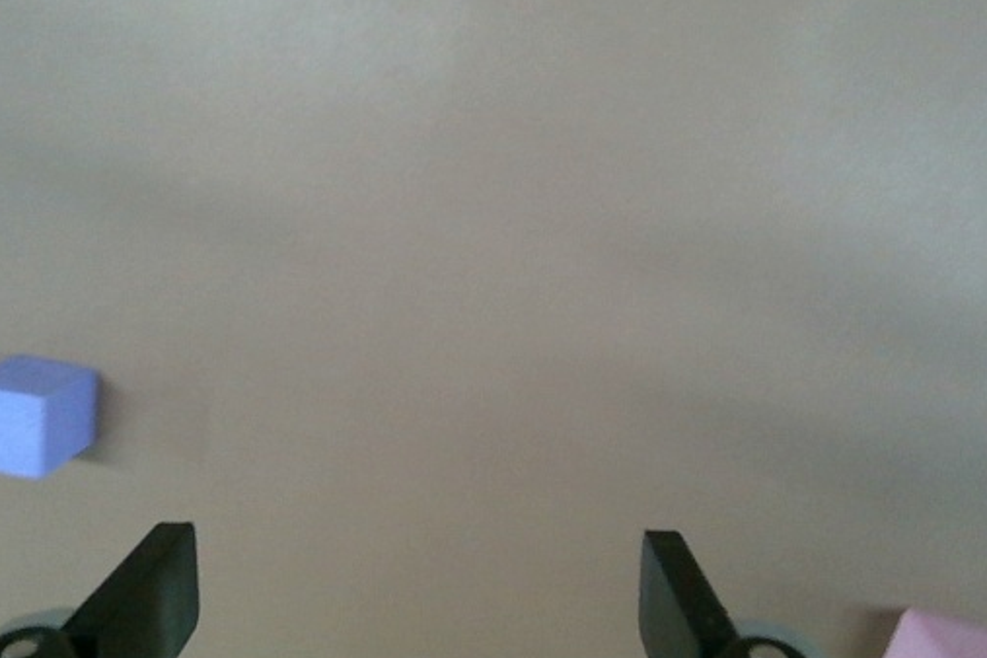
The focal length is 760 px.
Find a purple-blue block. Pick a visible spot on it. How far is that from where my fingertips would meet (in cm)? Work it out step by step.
Where the fingertips would meet: at (420, 568), depth ≈ 16.4 cm
Purple-blue block: at (26, 415), depth ≈ 48.0 cm
Ahead = object depth - fingertip depth = 48.0 - 16.4 = 31.6 cm
Right of the fingertips ≈ -27.3 cm
Down from the fingertips ≈ 2.3 cm
Distance = √(ahead² + right² + down²) = √(31.6² + (-27.3)² + 2.3²) = 41.8 cm
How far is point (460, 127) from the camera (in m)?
0.47
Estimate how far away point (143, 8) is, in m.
0.48
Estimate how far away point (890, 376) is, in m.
0.48
